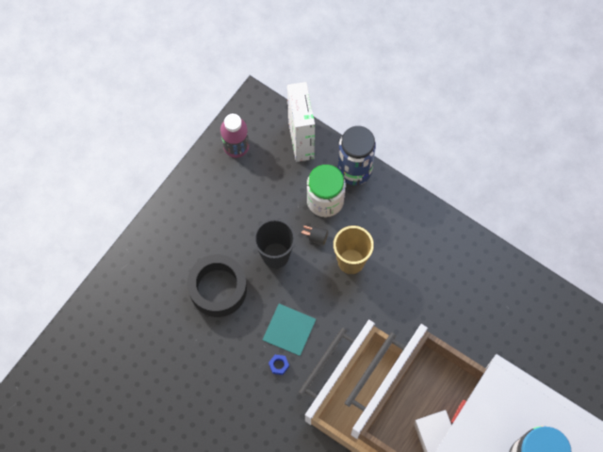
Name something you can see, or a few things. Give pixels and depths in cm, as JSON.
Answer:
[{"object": "box", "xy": [301, 121], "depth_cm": 202.7}, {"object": "jar", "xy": [356, 154], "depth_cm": 202.9}]

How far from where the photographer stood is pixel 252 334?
206.7 centimetres

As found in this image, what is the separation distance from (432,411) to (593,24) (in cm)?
162.4

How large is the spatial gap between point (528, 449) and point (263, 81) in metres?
1.637

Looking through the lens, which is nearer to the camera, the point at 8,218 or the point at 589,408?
the point at 589,408

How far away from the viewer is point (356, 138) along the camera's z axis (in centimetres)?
204.0

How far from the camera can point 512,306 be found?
208.4cm

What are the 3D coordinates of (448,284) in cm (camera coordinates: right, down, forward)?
(27.6, 11.0, 209.8)

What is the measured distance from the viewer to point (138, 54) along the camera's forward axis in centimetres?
305.4

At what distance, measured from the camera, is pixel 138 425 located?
2.013 metres

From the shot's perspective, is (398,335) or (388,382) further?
(398,335)

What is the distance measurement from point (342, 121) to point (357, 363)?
1093mm

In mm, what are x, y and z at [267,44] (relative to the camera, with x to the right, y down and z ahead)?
(-94, -496, 3063)

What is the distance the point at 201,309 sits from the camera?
2056 mm

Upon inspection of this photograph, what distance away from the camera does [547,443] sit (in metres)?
1.620

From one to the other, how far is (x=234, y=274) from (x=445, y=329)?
15.89 inches

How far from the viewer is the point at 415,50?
10.026ft

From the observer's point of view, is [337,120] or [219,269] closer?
[219,269]
